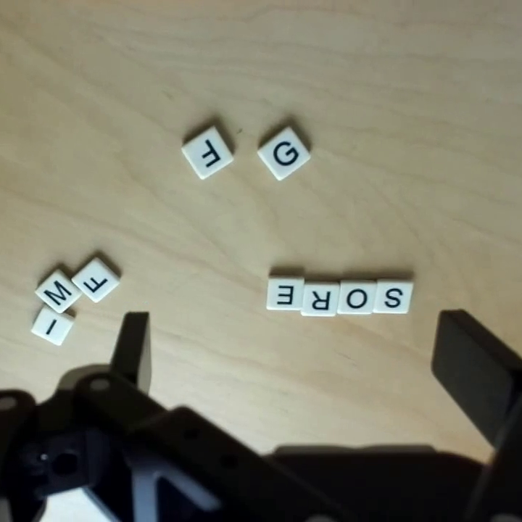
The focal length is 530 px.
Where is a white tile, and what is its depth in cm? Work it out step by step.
Pixel: (206, 151)
Edge pixels: (197, 136), (218, 170)
Size in pixels = √((218 - 197)² + (170 - 136)²) = 40 px
Physical size ≈ 1.8 cm
Distance from the camera = focal length · physical size / size in pixels = 530 · 1.8 / 40 = 23.9 cm
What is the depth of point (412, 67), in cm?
23.6
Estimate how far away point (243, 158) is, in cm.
25.4
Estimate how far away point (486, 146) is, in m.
0.249
